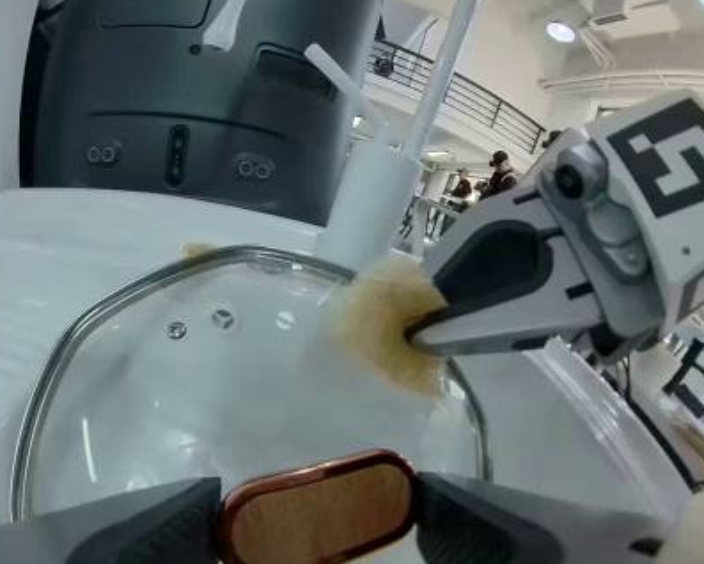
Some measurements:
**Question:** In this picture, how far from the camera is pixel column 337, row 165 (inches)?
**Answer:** 18.9 in

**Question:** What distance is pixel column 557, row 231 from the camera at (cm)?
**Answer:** 13.3 cm

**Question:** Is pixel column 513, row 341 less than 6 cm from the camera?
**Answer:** no

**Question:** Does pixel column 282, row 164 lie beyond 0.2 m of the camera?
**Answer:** yes

